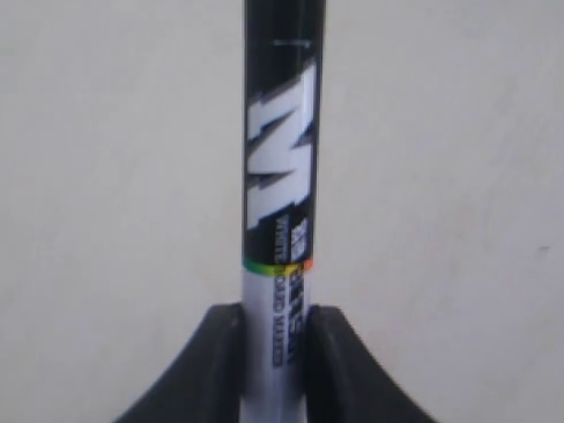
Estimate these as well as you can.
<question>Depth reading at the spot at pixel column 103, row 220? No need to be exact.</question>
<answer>10 in</answer>
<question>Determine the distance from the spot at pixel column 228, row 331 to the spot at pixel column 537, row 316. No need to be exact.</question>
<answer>7 in</answer>
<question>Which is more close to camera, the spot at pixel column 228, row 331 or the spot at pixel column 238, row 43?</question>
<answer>the spot at pixel column 228, row 331</answer>
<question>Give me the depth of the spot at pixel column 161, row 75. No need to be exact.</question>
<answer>9 in</answer>
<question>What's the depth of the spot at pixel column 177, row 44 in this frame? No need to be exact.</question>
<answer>9 in</answer>
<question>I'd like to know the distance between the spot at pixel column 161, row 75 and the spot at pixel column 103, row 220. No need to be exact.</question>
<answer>3 in</answer>
